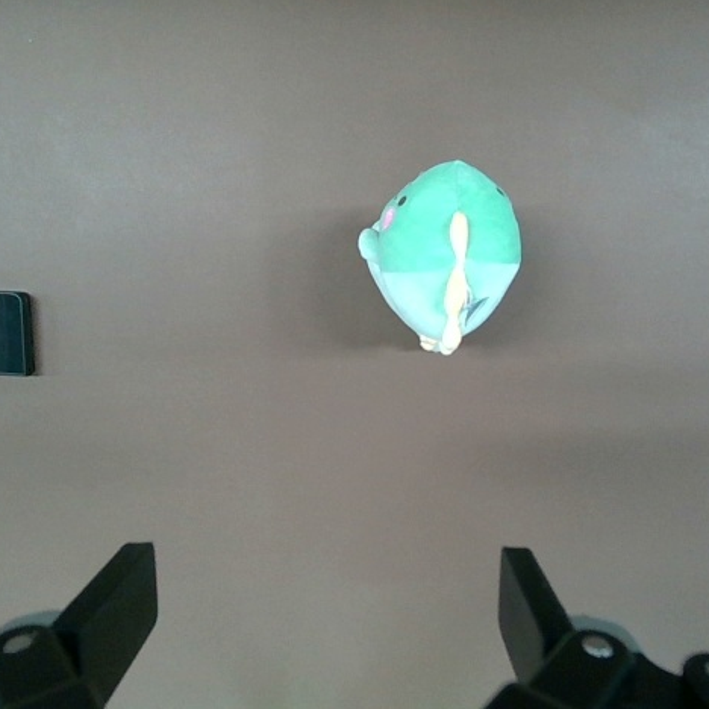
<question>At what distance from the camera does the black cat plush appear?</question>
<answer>Not found</answer>
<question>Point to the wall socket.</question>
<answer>Not found</answer>
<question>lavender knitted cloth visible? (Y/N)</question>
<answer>N</answer>
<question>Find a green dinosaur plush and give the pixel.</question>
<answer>(x=444, y=253)</answer>
